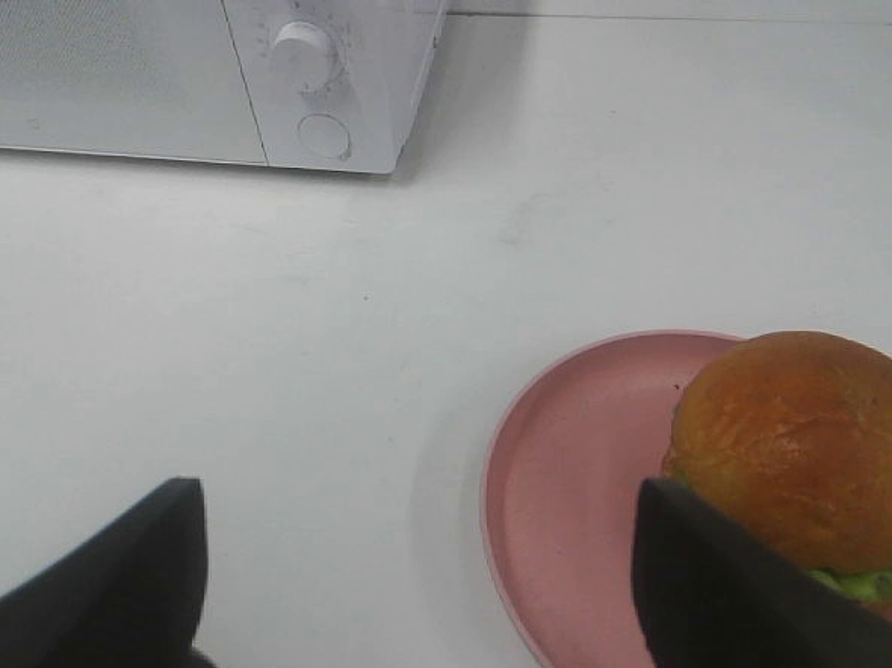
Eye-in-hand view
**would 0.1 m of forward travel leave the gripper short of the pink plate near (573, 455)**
yes

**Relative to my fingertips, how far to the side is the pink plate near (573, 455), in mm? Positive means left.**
-83

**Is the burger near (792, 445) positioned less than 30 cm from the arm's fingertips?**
yes

